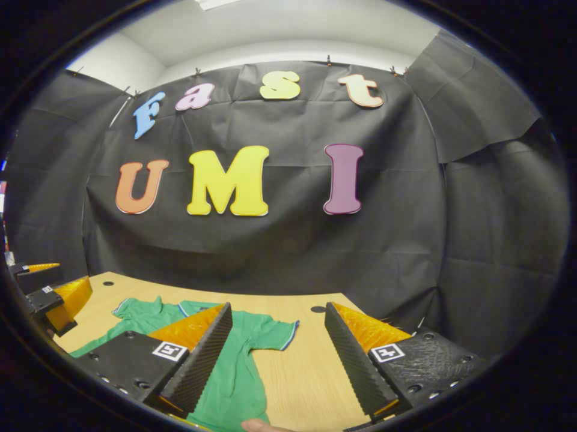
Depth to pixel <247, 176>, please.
Pixel <247, 176> has a depth from the camera of 0.739 m.
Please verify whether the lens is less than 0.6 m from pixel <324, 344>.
Yes
